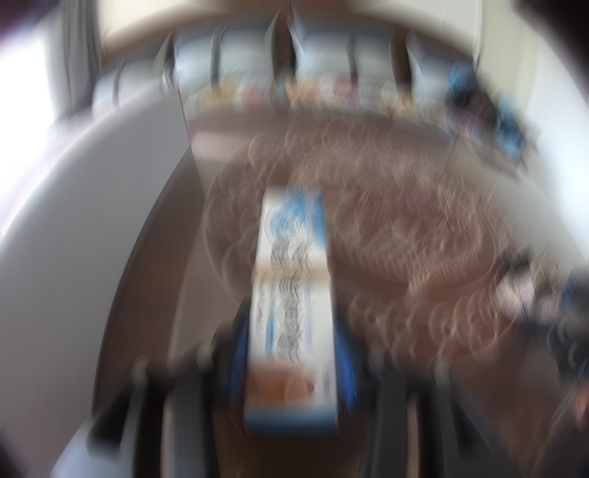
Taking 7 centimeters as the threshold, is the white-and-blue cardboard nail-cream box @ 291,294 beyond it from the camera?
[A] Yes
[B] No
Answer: A
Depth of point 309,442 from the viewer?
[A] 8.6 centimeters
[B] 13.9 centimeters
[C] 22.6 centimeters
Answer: A
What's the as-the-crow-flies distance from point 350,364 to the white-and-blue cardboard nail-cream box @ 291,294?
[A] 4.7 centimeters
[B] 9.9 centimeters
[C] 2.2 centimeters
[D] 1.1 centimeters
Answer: A
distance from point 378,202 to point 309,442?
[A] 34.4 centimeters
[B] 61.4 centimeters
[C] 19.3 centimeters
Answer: C
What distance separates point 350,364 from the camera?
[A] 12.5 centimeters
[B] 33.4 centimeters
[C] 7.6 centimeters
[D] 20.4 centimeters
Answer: C
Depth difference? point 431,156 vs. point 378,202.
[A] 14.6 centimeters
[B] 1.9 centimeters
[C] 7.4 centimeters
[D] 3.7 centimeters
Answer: C
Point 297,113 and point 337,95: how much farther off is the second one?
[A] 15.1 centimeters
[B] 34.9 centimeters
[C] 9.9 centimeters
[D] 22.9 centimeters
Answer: B
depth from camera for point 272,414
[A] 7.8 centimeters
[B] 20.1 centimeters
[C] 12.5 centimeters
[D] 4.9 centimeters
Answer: A
